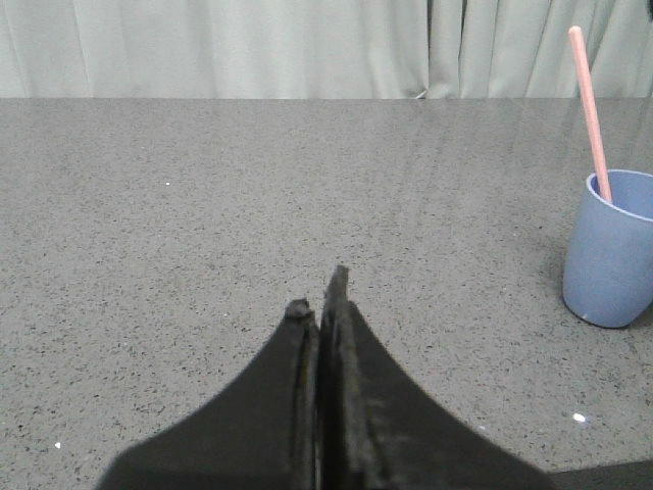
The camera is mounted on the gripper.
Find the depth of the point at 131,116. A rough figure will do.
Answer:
71 centimetres
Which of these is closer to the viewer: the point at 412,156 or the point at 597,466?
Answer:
the point at 597,466
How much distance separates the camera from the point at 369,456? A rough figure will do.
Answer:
6 centimetres
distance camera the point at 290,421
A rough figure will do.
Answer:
7 centimetres
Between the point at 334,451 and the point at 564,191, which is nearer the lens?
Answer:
the point at 334,451
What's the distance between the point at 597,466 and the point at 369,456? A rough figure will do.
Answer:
30 centimetres
